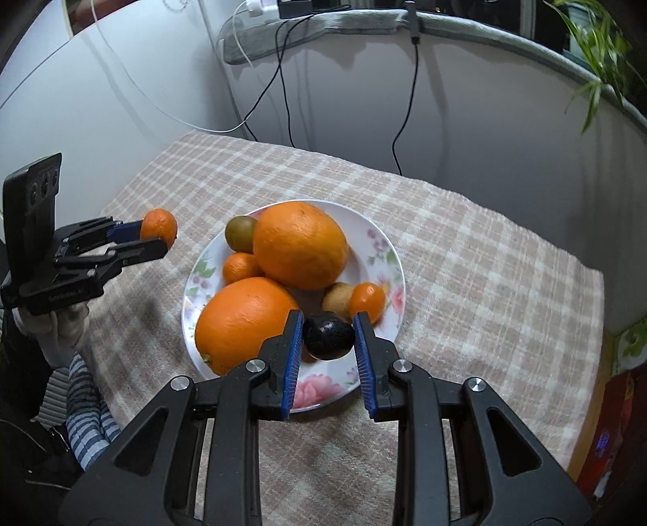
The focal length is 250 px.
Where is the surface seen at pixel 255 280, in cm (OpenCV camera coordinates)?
(-4.6, 1.6, 15.7)

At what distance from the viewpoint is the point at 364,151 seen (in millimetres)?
463

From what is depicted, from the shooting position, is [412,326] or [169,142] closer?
[412,326]

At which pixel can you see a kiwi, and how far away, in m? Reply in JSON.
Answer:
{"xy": [337, 300], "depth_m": 0.171}

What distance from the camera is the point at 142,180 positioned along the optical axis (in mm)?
394

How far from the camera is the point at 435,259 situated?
0.692 feet

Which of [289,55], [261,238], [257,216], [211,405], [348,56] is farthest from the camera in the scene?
[289,55]

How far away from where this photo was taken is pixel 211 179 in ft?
1.09

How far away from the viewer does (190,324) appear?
0.573 ft

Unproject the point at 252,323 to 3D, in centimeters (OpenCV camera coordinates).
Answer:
(-4.0, 3.7, 12.9)

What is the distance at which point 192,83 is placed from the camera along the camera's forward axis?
0.43 m

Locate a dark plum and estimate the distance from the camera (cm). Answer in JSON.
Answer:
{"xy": [328, 336], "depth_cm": 11.1}

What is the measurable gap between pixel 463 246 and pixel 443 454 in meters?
0.21

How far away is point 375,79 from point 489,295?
0.36 meters

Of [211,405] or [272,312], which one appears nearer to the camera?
[211,405]

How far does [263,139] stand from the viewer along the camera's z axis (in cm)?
61.3

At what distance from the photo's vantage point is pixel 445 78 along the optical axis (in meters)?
0.26

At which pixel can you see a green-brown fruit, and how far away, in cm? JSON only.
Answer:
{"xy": [240, 232], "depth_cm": 19.5}

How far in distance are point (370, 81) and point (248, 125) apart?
40.1cm

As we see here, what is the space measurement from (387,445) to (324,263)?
135 mm
